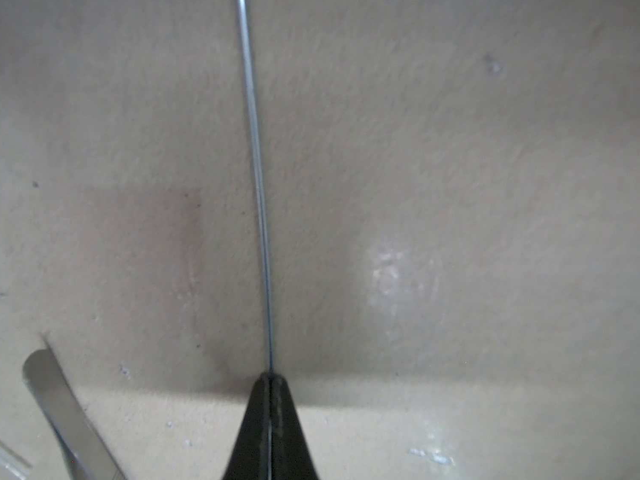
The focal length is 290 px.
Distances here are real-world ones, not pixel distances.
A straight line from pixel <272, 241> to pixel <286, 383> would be 0.041 m long.
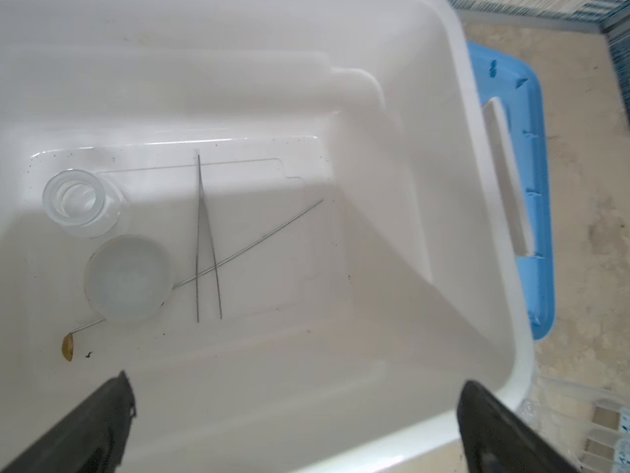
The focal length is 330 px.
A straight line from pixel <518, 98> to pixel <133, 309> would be 0.519 m long.
